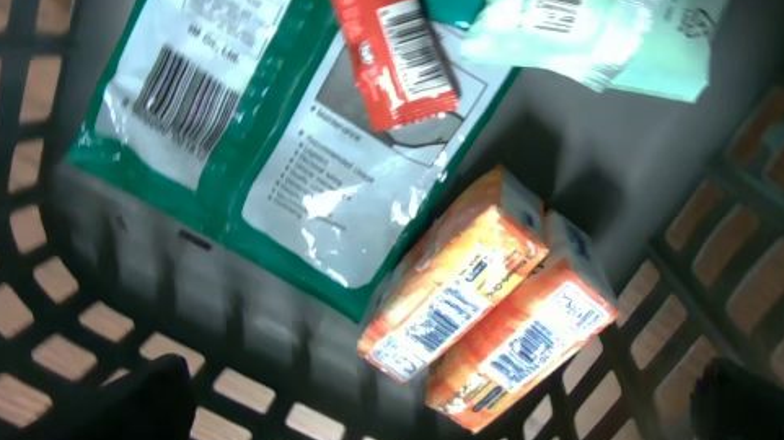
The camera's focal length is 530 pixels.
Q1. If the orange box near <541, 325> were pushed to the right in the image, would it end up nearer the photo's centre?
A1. No.

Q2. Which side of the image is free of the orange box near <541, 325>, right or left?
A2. Left.

